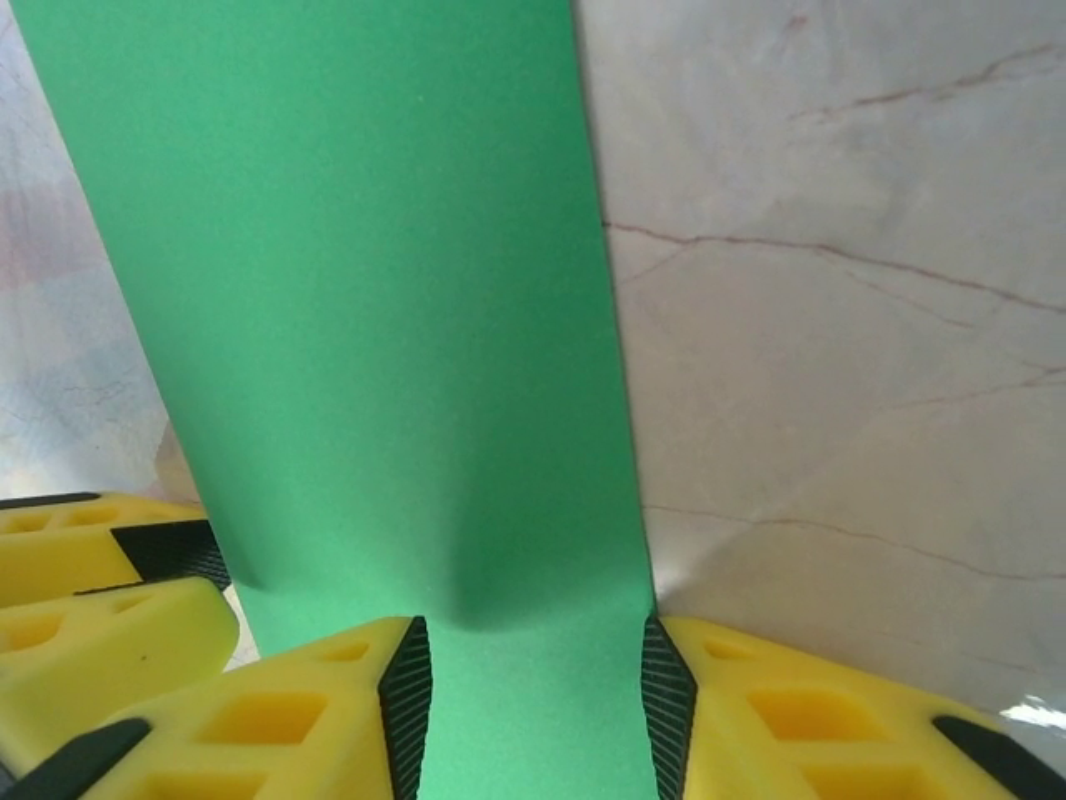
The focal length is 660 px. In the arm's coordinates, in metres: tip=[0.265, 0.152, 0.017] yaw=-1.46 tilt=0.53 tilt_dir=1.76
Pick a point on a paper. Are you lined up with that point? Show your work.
Paper: at (368, 250)
Where the gripper would land: (559, 616)
Offset right in the picture ≈ -0.028 m
Offset up in the picture ≈ 0.051 m
Picture right, in the arm's axes = (cos(yaw), sin(yaw)) = (cos(-1.46), sin(-1.46)) = (0.111, -0.994)
Picture up, in the arm's axes = (-sin(yaw), cos(yaw)) = (0.994, 0.111)
Move = offset right × picture right + offset up × picture up = -0.028 × (0.111, -0.994) + 0.051 × (0.994, 0.111) = (0.048, 0.033) m
Target = tip + move = (0.265, 0.152) + (0.048, 0.033) = (0.313, 0.185) m
Distance to move = √(0.048² + 0.033²) = 0.058 m
Lined up (within 0.02 m)? 0.058 ≥ 0.02, so no
